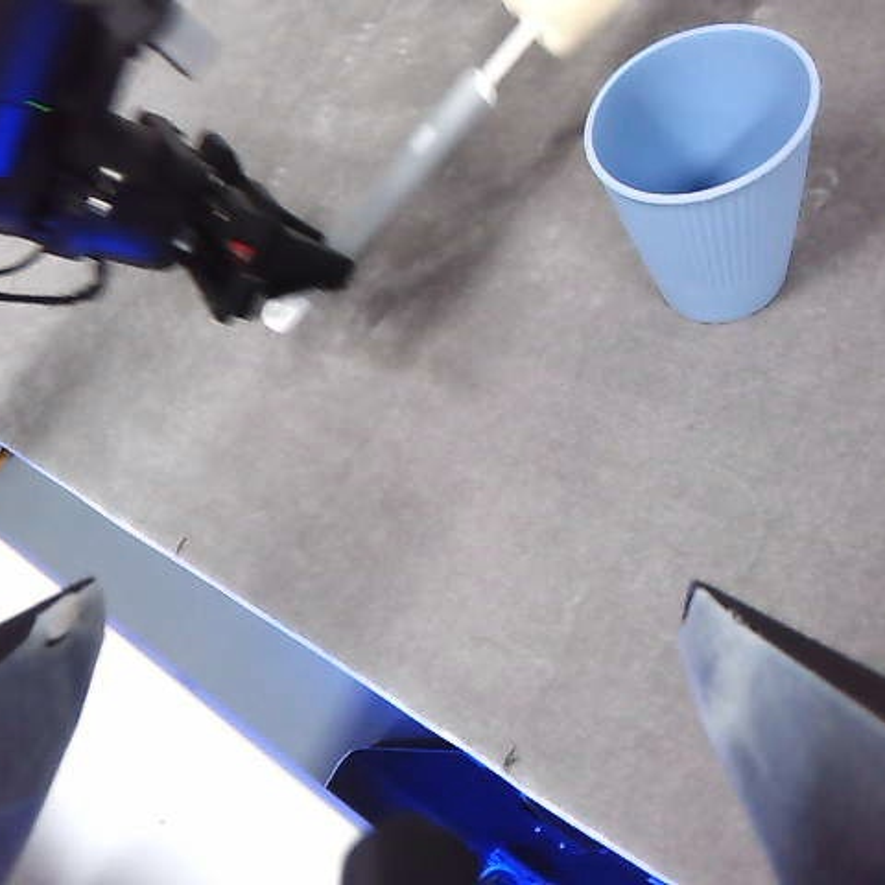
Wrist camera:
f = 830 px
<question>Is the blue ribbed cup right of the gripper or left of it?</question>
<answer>In the photo, the blue ribbed cup is found to the right of the gripper.</answer>
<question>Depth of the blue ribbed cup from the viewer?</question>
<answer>The camera sees the blue ribbed cup at a depth of 34.8 centimetres.</answer>
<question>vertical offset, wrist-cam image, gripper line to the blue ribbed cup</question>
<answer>In the eye-in-hand camera, the up/down gap between the gripper's aim and the blue ribbed cup is 6.7 centimetres up.</answer>
